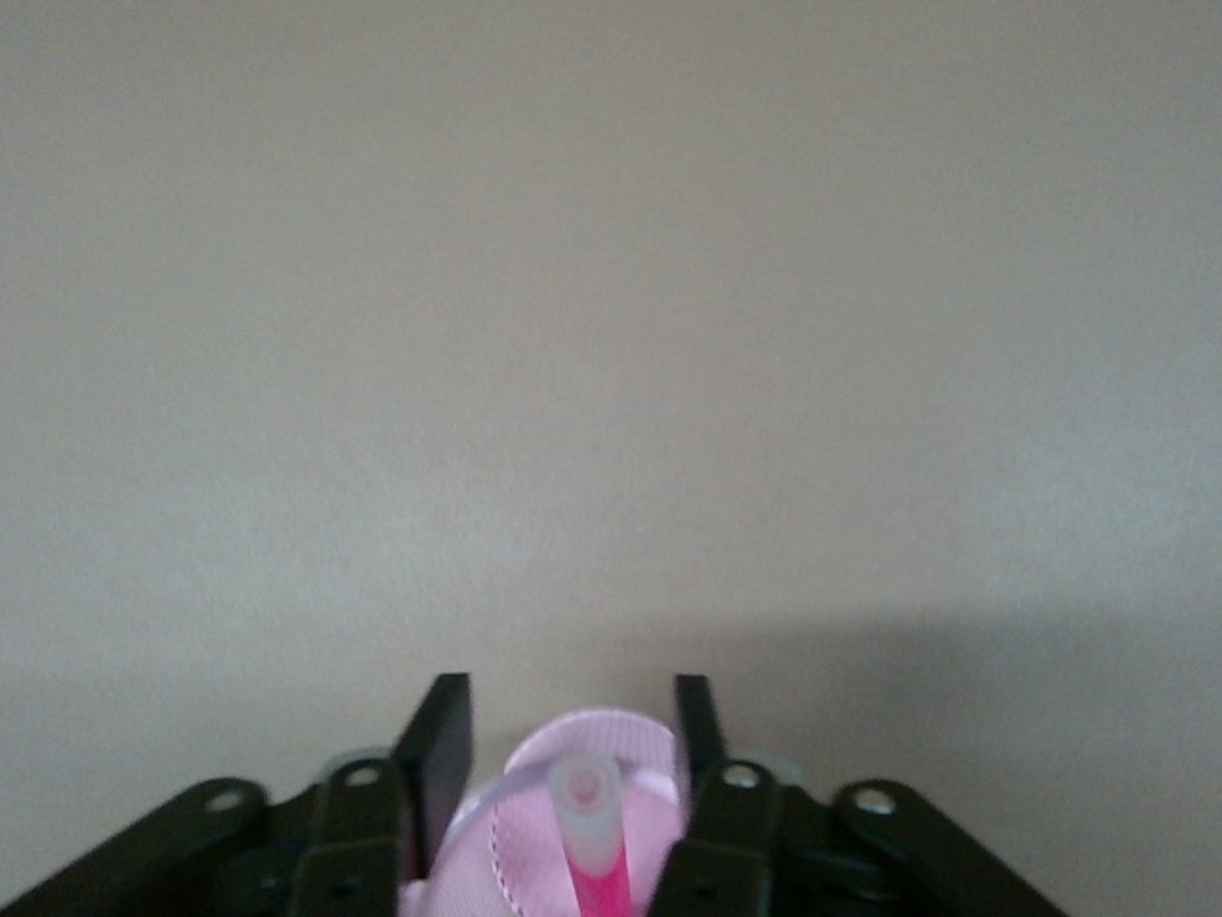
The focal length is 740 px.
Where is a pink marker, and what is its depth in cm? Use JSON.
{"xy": [596, 853], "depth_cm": 14.8}
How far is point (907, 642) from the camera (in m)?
0.268
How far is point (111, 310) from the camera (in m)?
0.307
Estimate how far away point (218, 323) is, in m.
0.303
